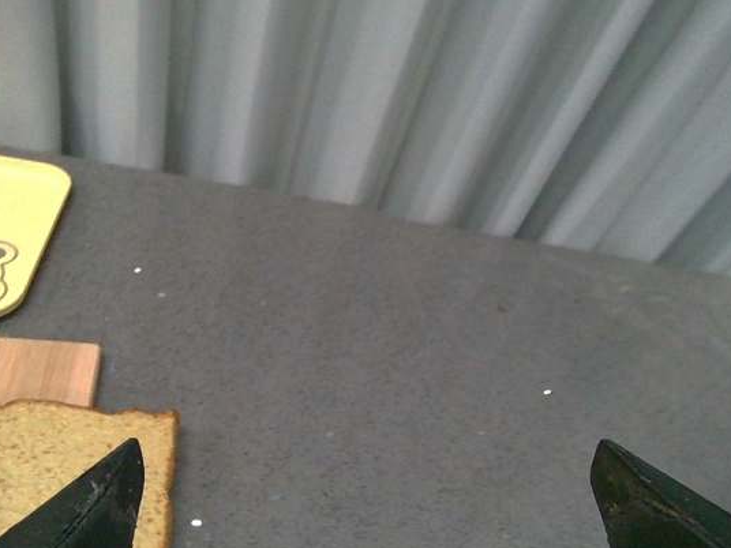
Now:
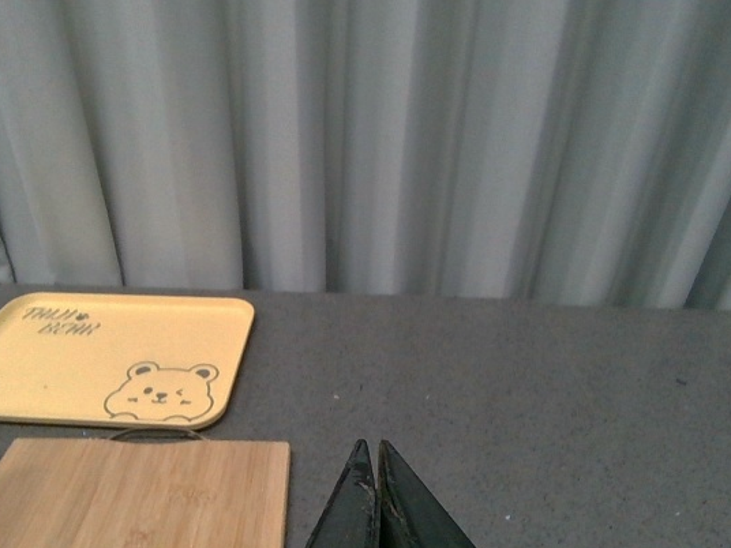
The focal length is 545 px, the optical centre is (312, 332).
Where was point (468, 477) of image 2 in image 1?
[295, 392]
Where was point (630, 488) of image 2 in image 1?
[445, 408]
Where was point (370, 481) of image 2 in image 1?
on the gripper
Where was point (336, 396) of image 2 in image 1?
[161, 293]
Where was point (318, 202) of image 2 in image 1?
[160, 60]
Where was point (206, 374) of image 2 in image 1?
[1, 253]
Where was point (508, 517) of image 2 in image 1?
[330, 434]
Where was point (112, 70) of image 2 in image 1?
out of view
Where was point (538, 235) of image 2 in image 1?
[395, 142]
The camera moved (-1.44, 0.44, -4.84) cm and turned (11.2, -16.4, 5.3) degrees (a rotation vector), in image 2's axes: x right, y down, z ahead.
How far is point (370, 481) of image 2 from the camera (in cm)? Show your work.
Same point in image 1: it moves with the camera, so can't triangulate
Estimated depth ≈ 8.5 cm
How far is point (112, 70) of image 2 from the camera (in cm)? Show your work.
Same point in image 1: out of view, so can't triangulate
Estimated depth ≈ 58.7 cm
